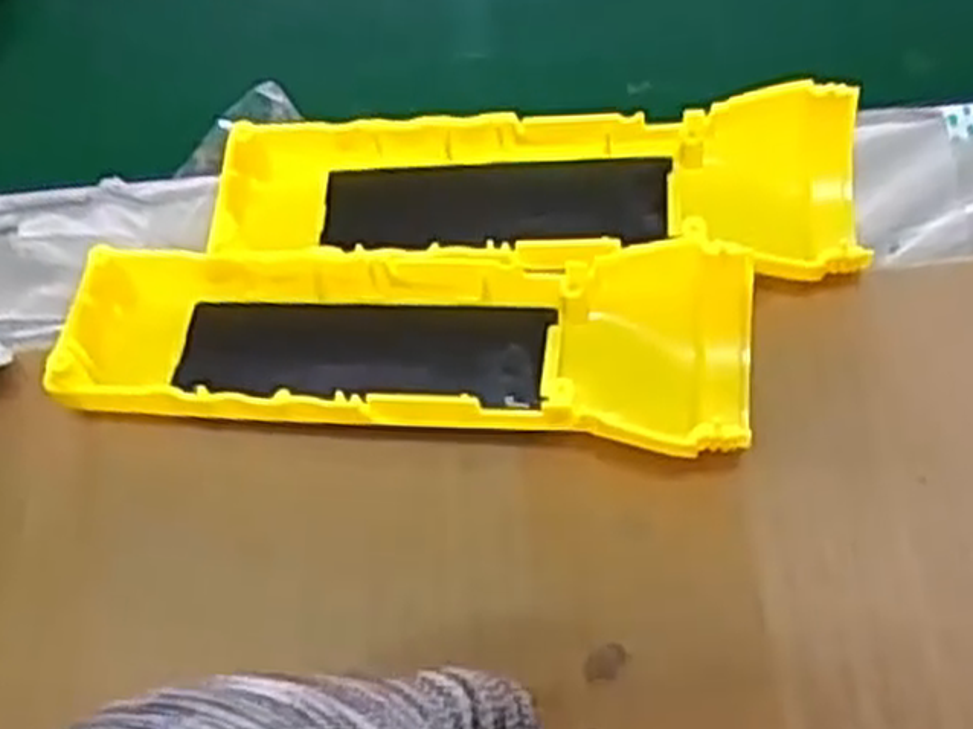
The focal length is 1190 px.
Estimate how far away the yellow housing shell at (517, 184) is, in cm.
30.0
